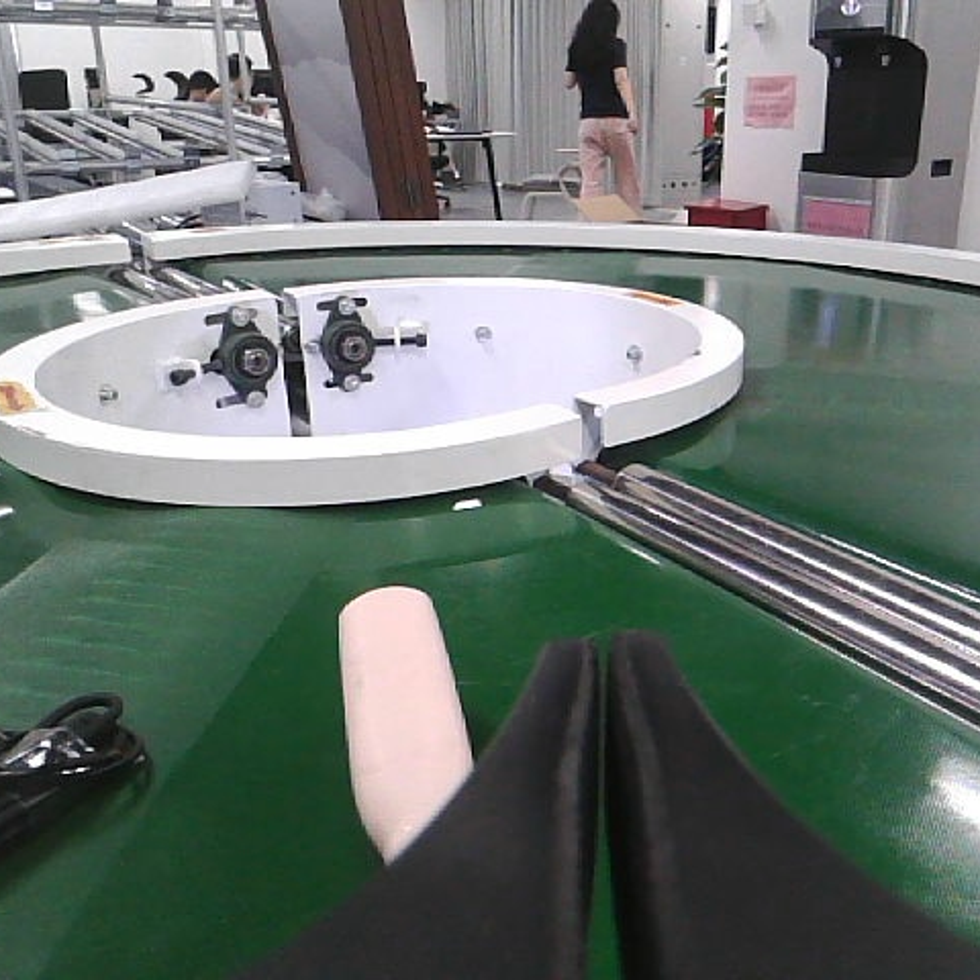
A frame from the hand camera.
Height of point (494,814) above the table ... 19.6 cm
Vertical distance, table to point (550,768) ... 19.5 cm
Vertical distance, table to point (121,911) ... 0.0 cm
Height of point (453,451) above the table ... 3.2 cm
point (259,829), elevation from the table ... 0.0 cm
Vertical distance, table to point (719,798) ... 19.7 cm
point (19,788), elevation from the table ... 1.8 cm
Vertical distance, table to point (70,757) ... 1.8 cm
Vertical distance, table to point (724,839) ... 19.8 cm
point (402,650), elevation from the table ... 5.8 cm
